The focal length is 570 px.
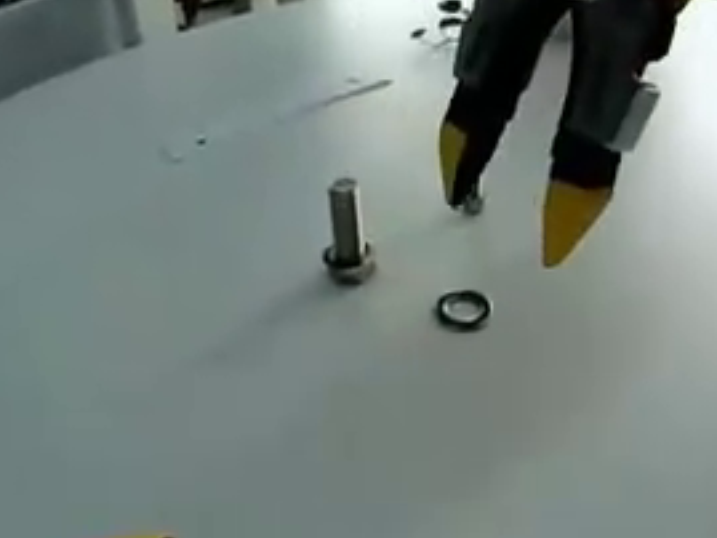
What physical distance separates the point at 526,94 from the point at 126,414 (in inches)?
21.96

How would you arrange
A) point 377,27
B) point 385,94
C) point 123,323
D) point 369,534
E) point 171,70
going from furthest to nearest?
point 377,27
point 171,70
point 385,94
point 123,323
point 369,534

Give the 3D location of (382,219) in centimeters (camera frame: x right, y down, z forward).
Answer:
(1.8, -3.7, 42.6)

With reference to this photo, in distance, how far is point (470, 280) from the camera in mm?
361

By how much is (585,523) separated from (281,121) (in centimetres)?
50.9

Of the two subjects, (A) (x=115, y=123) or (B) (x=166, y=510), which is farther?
(A) (x=115, y=123)

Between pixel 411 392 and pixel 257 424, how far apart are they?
8.3cm

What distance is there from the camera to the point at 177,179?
1.679 ft

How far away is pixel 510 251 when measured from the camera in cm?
38.3

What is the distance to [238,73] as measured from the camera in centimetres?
75.8

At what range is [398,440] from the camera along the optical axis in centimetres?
26.8

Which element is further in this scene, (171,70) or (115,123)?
(171,70)

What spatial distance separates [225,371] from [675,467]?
0.815ft

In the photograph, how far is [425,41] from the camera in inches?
32.95

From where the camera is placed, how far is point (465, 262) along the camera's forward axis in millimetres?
378

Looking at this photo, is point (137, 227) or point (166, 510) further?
point (137, 227)

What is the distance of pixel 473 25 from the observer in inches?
9.89

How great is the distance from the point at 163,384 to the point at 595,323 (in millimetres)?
260

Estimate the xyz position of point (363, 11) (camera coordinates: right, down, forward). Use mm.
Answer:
(-9, -510, 1047)

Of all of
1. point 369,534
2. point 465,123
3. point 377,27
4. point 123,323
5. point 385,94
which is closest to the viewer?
point 369,534

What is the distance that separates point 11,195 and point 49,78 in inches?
23.06

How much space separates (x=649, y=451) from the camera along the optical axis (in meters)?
0.24

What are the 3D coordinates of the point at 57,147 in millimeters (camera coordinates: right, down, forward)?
(-383, -151, 624)
